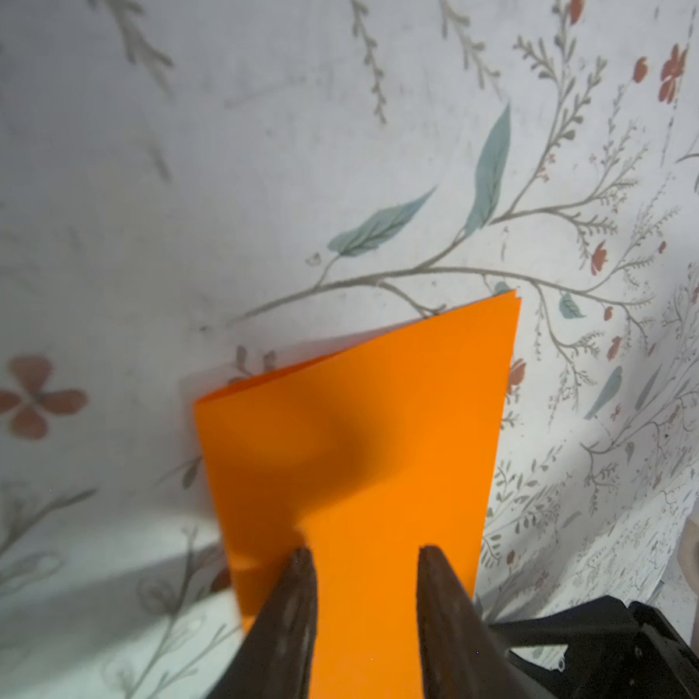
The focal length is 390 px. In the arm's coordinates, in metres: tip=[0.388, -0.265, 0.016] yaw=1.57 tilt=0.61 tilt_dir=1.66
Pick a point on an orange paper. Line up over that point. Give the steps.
Orange paper: at (351, 445)
Going straight down, the gripper lands at: (329, 520)
Offset right in the picture ≈ 0.007 m
Offset up in the picture ≈ 0.021 m
Picture right, in the arm's axes = (cos(yaw), sin(yaw)) = (cos(1.57), sin(1.57)) = (0.001, 1.000)
Picture up, in the arm's axes = (-sin(yaw), cos(yaw)) = (-1.000, 0.001)
Move = offset right * picture right + offset up * picture up = 0.007 * (0.001, 1.000) + 0.021 * (-1.000, 0.001) = (-0.021, 0.007) m
Target = tip + move = (0.388, -0.265) + (-0.021, 0.007) = (0.367, -0.258) m
Distance to move = sqrt((-0.021)^2 + 0.007^2) = 0.022 m
Lined up already (within 0.02 m)? 0.022 >= 0.02, so no
